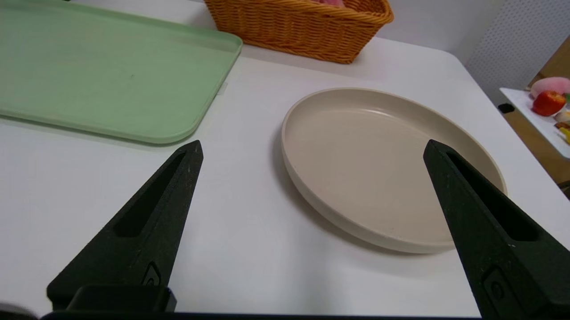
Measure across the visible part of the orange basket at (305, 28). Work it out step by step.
Real size ≈ 23.1 cm
Opposite edges: (225, 31), (376, 31)
Size in the image = 376 - 225 = 151 px
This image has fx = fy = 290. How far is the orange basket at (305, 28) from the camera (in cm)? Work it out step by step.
Distance = focal length × real size / size in the image = 290 × 23.1 / 151 = 44.4 cm
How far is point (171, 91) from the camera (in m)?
0.336
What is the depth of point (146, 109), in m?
0.305
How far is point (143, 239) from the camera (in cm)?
7.5
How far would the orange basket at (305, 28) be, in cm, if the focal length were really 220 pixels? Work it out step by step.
Distance = focal length × real size / size in the image = 220 × 23.1 / 151 = 33.7 cm
